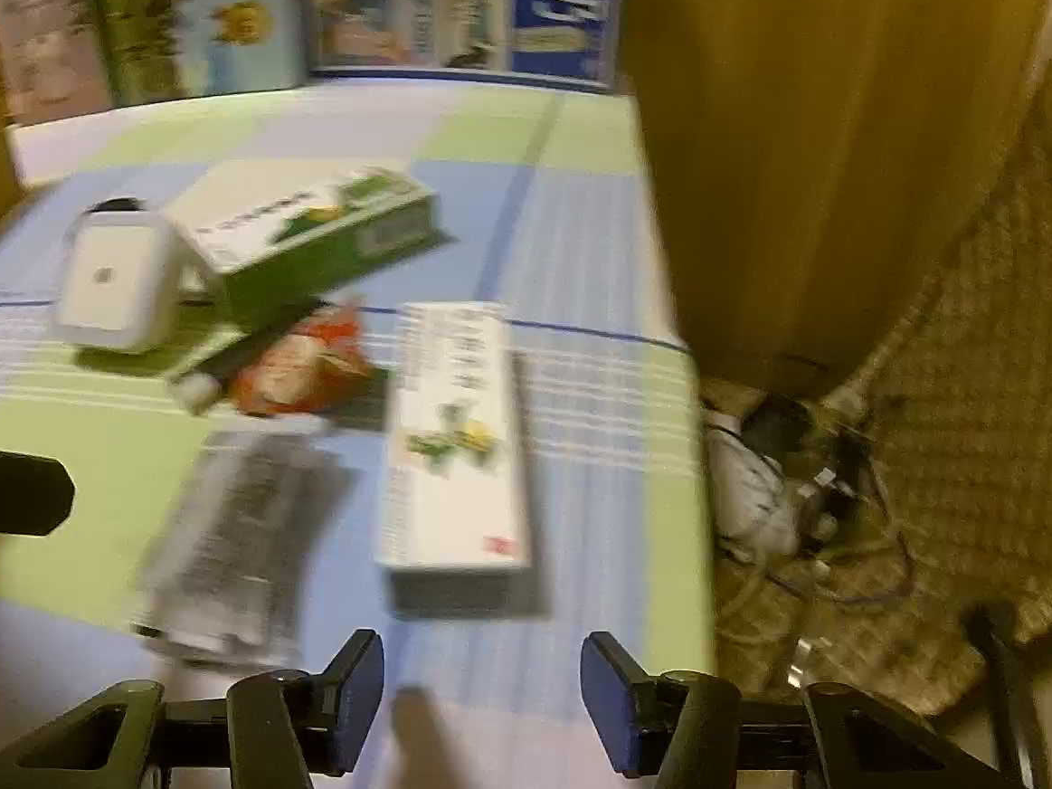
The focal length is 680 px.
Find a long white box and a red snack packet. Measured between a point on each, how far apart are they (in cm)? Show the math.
Long white box: at (457, 447), depth ≈ 20.9 cm
Red snack packet: at (303, 370), depth ≈ 23.8 cm
Difference across the image ≈ 6.4 cm
Depth difference = 23.8 − 20.9 = 2.9 cm
Total distance = √(difference across the image² + depth difference²) = √(6.4² + 2.9²) = 7.0 cm
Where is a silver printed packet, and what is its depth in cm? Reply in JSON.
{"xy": [240, 546], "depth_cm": 19.6}
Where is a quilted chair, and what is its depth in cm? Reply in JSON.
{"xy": [1027, 365], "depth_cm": 45.9}
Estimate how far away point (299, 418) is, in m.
0.255
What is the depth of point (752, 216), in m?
0.684
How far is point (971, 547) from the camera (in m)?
0.518
